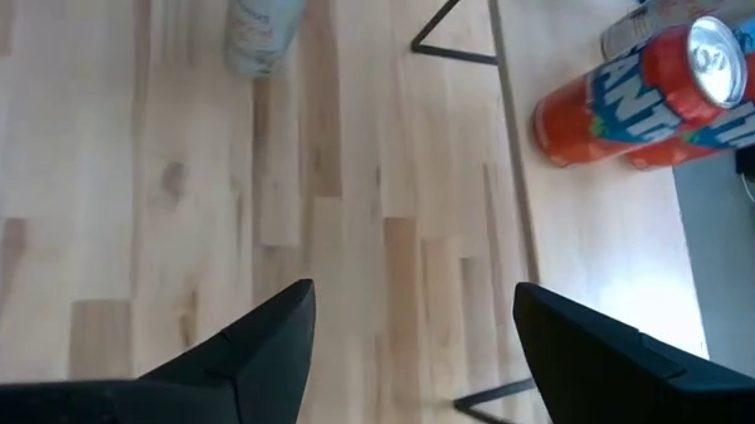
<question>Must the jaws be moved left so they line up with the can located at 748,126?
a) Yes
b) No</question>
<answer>b)</answer>
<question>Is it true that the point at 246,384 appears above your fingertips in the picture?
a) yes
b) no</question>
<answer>b)</answer>
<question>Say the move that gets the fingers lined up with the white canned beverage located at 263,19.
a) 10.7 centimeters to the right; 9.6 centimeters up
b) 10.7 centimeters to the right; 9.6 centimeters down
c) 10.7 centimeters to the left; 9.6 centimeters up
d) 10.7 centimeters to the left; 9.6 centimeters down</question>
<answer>c)</answer>
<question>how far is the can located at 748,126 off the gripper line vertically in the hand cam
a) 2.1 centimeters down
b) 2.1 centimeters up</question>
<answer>b)</answer>
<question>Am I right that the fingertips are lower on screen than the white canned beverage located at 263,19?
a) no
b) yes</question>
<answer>b)</answer>
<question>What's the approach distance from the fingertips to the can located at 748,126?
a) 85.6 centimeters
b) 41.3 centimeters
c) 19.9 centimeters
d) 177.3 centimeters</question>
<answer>c)</answer>
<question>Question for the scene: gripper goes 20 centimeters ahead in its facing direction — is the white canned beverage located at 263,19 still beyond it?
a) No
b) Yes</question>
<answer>b)</answer>
